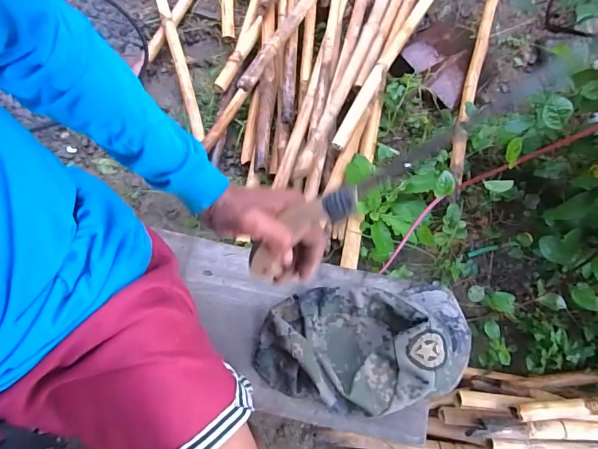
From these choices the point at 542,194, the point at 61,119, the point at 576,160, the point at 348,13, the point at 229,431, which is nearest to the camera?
the point at 61,119

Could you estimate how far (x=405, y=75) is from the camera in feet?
3.554

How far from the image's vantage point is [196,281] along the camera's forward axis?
1.835ft

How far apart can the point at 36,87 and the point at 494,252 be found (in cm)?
97.8

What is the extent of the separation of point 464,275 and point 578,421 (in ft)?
1.113

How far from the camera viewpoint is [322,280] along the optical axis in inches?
21.90

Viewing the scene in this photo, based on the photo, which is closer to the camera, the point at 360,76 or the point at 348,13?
the point at 360,76

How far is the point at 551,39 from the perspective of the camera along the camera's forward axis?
1171 mm

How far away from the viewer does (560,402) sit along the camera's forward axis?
0.718 m

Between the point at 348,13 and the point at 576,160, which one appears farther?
the point at 348,13

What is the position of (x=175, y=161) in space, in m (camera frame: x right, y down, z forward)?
(-0.109, -0.055, 0.368)

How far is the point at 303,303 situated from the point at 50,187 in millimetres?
315

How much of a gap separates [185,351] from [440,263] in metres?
0.681

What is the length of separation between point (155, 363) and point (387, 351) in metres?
0.268

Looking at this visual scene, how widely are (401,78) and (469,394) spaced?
29.99 inches

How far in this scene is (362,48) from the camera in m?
1.078

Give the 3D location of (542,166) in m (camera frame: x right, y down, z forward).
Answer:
(0.498, -0.119, 0.855)

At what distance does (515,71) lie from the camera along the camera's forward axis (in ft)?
3.912

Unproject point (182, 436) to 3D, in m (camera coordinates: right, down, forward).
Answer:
(-0.115, 0.210, 0.413)

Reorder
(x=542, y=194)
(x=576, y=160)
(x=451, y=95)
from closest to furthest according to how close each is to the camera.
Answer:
(x=576, y=160) < (x=542, y=194) < (x=451, y=95)

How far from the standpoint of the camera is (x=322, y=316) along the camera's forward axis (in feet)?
1.772

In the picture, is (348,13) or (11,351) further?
(348,13)

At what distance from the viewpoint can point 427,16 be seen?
46.05 inches
